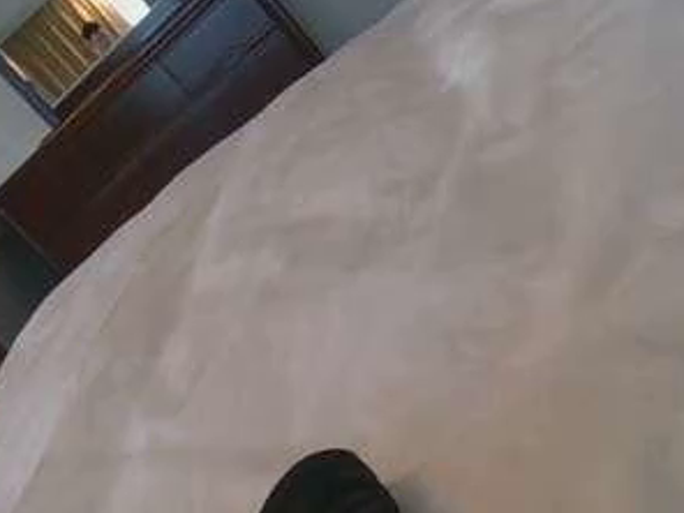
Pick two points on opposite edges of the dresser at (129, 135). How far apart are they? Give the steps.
Physical size ≈ 108.9 cm
Edges: (15, 234), (283, 4)
Apparent size = √((283 - 15)² + (234 - 4)²) = 353 px
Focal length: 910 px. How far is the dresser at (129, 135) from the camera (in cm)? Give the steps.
Depth = focal length × physical size / apparent size = 910 × 108.9 / 353 = 280.7 cm
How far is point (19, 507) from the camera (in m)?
0.58
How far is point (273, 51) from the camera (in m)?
2.64
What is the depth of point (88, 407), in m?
0.65
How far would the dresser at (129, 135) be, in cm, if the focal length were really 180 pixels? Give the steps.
Depth = focal length × physical size / apparent size = 180 × 108.9 / 353 = 55.5 cm
